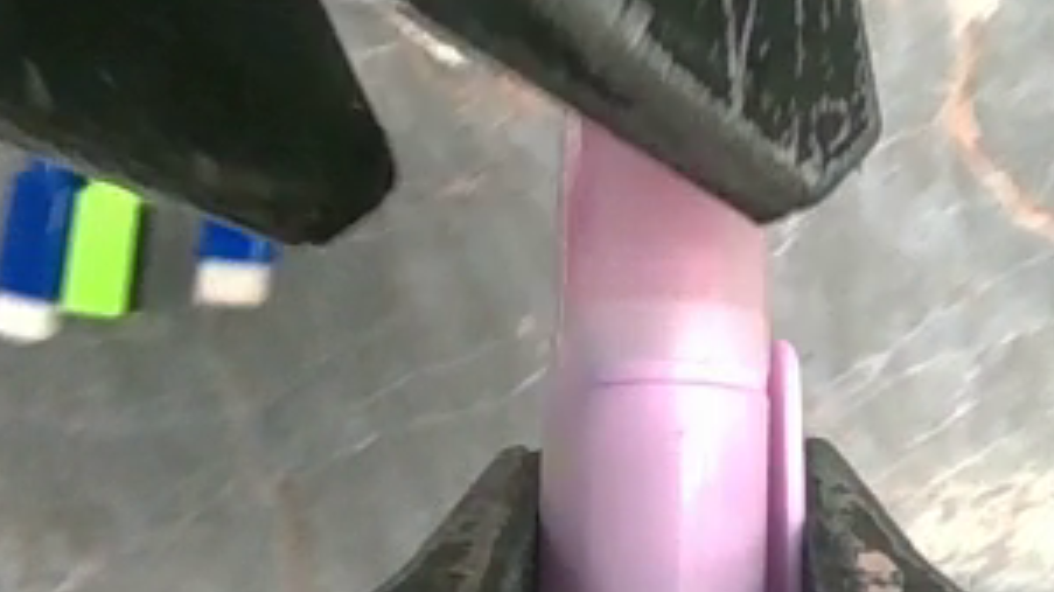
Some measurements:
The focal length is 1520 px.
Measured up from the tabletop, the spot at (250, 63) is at 191 mm.
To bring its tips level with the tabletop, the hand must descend 155 mm.
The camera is 303 mm above the tabletop.
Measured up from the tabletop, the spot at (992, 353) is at 0 mm.
